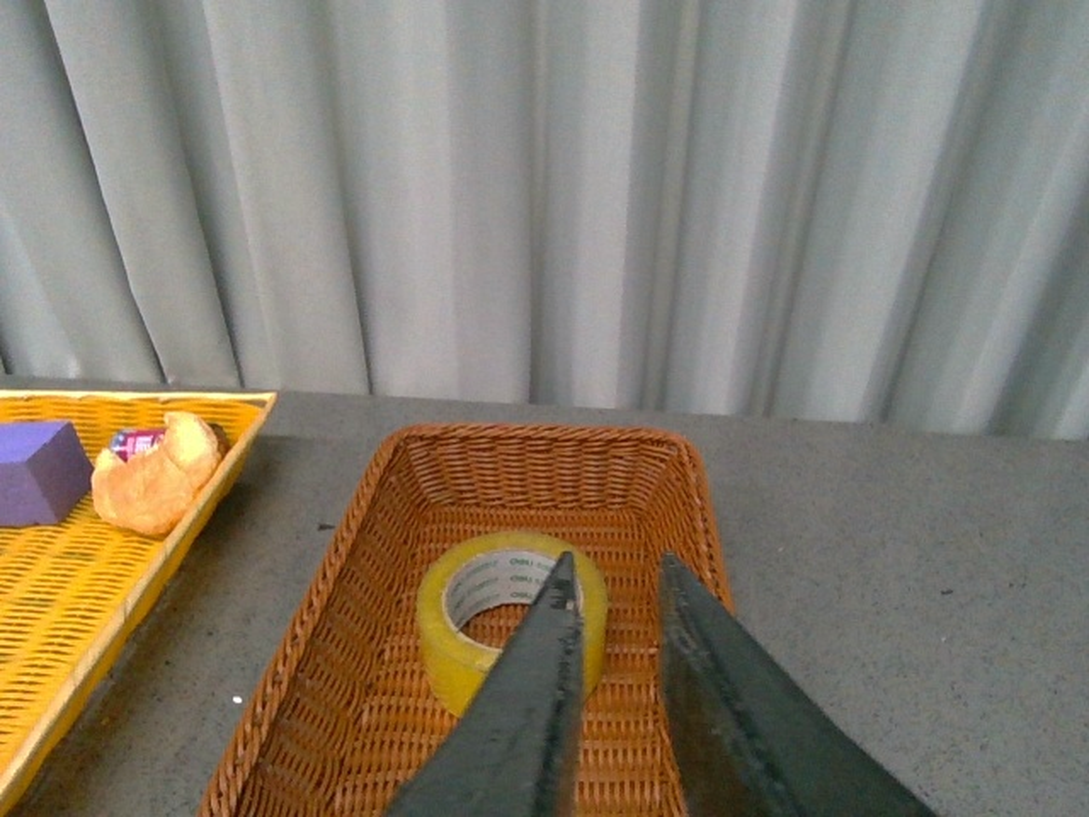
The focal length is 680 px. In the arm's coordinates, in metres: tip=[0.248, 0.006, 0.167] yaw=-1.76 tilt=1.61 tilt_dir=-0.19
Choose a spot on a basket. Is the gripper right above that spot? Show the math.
Basket: pixel (342, 719)
Going straight down, the gripper lands: below the picture
Gap right in the picture ≈ -0.124 m
Gap up in the picture ≈ 0.171 m
Picture right, in the arm's axes = (cos(yaw), sin(yaw)) = (cos(-1.76), sin(-1.76)) = (-0.188, -0.982)
Picture up, in the arm's axes = (-sin(yaw), cos(yaw)) = (0.982, -0.188)
Move = gap right * picture right + gap up * picture up = -0.124 * (-0.188, -0.982) + 0.171 * (0.982, -0.188) = (0.191, 0.090) m
Goal = tip + move = (0.248, 0.006) + (0.191, 0.090) = (0.439, 0.096) m
Distance to move = sqrt(0.191^2 + 0.090^2) = 0.211 m
Lined up (within 0.02 m)? 0.211 >= 0.02, so no
